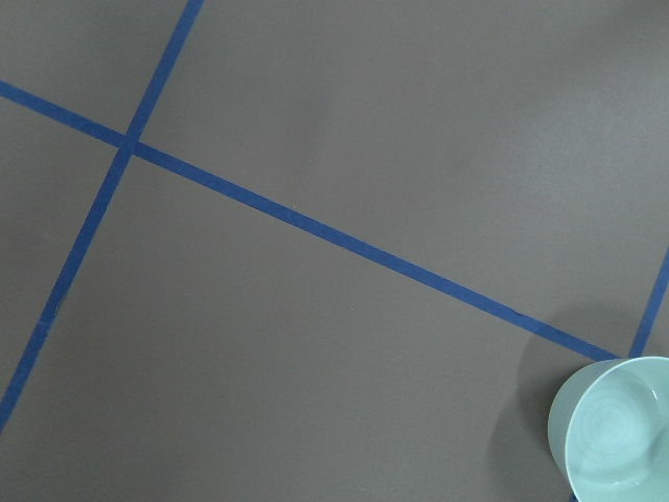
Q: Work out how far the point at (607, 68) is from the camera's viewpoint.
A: Close to 0.362 metres.
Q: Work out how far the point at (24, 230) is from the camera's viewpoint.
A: Close to 0.334 metres.
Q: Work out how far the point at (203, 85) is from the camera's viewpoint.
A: Close to 0.344 metres.
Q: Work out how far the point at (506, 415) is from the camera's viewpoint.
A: Close to 0.354 metres.
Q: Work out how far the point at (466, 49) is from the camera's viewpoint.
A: Close to 0.356 metres.
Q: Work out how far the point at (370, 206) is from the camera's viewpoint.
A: Close to 0.350 metres.
